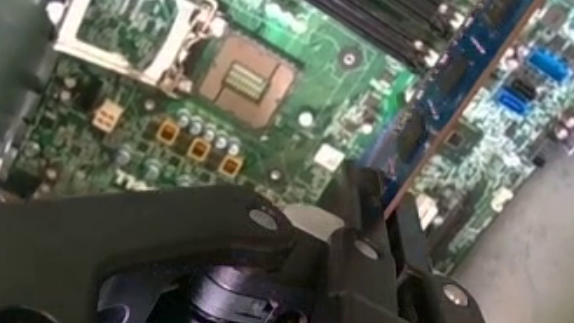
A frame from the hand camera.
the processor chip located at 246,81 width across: 3.9 cm
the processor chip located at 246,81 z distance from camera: 35.2 cm
